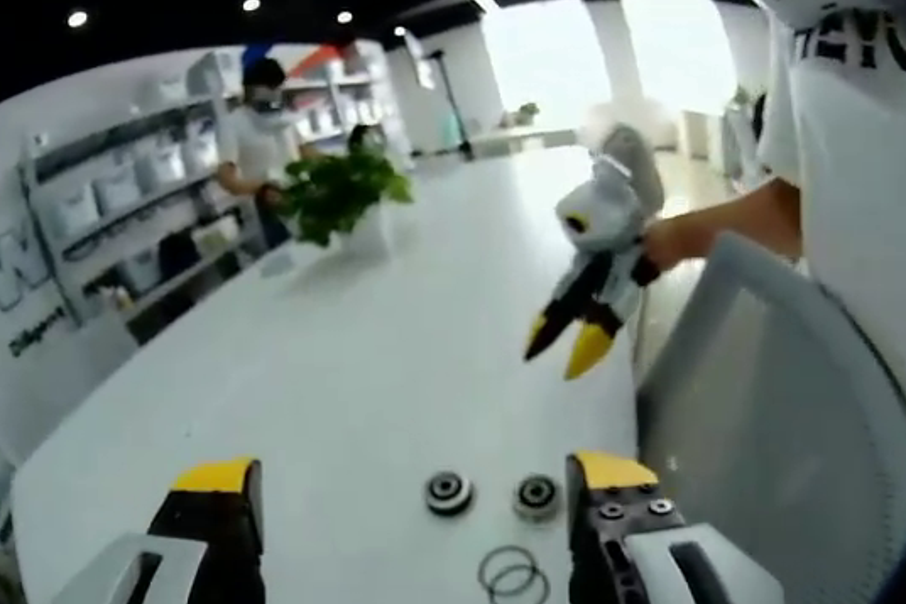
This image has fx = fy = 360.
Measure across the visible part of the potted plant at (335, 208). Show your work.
Physical span ~ 30.0 cm
Edge pixels: (295, 232), (398, 174)
Apparent span = sqrt((398 - 295)**2 + (232 - 174)**2) = 118 px
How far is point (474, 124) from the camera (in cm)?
481.3
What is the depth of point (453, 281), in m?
0.67
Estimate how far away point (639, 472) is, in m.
0.08
